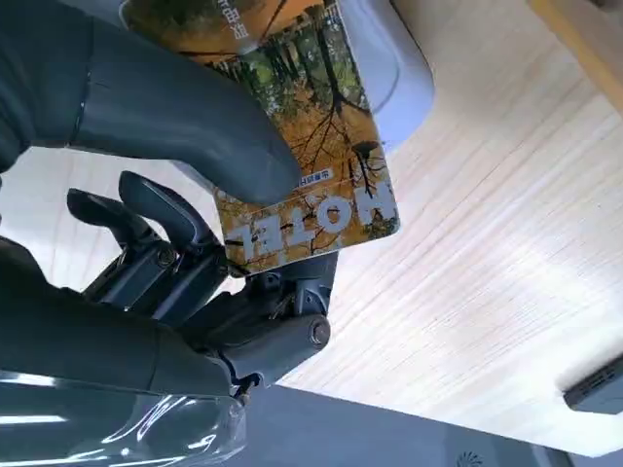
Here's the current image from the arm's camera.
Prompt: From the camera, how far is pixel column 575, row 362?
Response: approximately 38.1 centimetres

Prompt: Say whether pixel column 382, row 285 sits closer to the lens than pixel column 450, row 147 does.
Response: no

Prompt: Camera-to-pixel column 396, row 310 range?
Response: approximately 28.4 centimetres

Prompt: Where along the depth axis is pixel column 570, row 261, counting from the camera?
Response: approximately 27.4 centimetres

